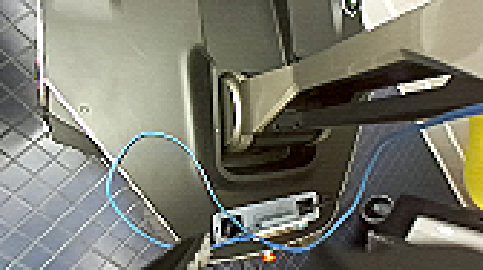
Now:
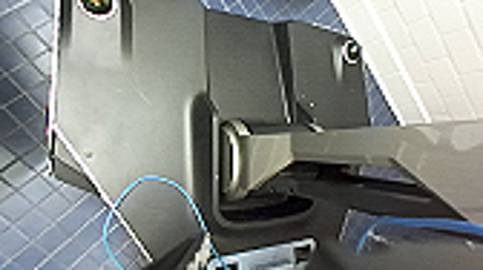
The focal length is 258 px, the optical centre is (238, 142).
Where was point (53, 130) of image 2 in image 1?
[45, 84]
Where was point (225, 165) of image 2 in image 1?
[226, 119]
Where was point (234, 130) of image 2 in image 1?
[234, 79]
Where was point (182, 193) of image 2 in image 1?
[183, 148]
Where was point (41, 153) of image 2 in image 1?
[35, 122]
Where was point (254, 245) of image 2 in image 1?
[257, 199]
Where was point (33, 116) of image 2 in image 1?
[21, 83]
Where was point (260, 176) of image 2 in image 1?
[263, 123]
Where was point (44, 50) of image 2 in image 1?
[27, 12]
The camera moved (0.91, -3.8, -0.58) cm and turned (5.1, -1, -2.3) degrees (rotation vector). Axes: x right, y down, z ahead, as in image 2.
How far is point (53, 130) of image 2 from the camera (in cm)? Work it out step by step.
Match in image 1: (45, 84)
Lens distortion: small
With the camera's turn undone = (45, 84) rotated by (-5.1, 1, 2.3) degrees = (57, 101)
Shift in y = 101 - 130 = -29 px
Pixels from centre = 101 - 142 = -41 px
Depth = (focal length × move down - pixels from centre × move ahead) / shift = (258 × (-3.8) - (-41) × (-0.58)) / (-29) = (-980.4 - 23.78) / (-29) = -1004.18 / (-29) = 34.6 cm
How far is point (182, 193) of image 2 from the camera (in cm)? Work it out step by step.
Match in image 1: (183, 148)
Lens distortion: small
With the camera's turn undone = (183, 148) rotated by (-5.1, 1, 2.3) degrees = (187, 169)
Shift in y = 169 - 193 = -24 px
Pixels from centre = 169 - 142 = 27 px
Depth = (focal length × move down - pixels from centre × move ahead) / shift = (258 × (-3.8) - 27 × (-0.58)) / (-24) = (-980.4 - (-15.66)) / (-24) = -964.74 / (-24) = 40.2 cm
